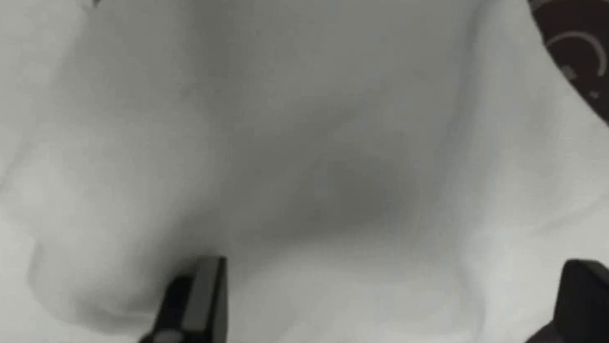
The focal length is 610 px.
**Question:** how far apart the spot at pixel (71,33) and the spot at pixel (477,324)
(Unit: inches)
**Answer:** about 6.9 inches

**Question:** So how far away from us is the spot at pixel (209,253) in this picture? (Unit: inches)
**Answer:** about 6.6 inches

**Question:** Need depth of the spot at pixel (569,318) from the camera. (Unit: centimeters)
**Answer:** about 15.4 centimeters

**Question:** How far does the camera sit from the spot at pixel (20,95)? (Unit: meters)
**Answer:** about 0.200 meters

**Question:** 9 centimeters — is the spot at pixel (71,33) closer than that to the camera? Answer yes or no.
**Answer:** no

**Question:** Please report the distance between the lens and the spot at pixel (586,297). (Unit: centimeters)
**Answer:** about 14.7 centimeters

